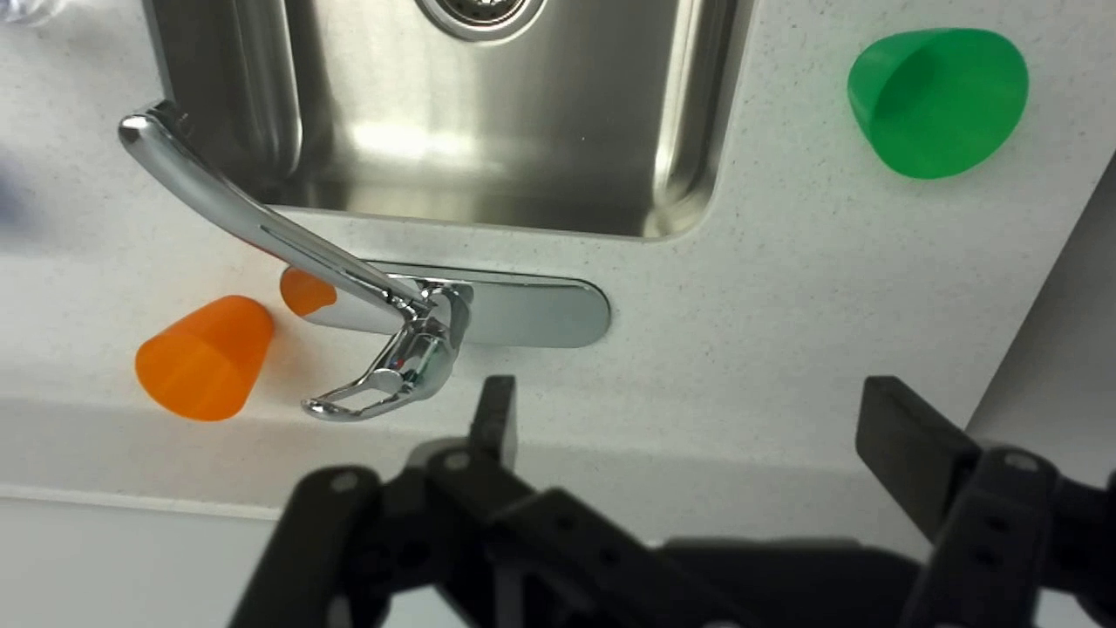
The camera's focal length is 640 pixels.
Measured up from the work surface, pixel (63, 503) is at 3.9 inches.
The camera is 17.0 inches above the work surface.
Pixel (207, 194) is 5.4 inches above the work surface.
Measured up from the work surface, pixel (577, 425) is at 0.0 inches.
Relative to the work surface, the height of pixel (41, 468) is 3.1 inches.
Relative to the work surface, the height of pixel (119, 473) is 3.0 inches.
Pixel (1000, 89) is 2.7 inches above the work surface.
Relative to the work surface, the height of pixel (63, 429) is 1.3 inches.
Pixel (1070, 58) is 0.0 inches above the work surface.
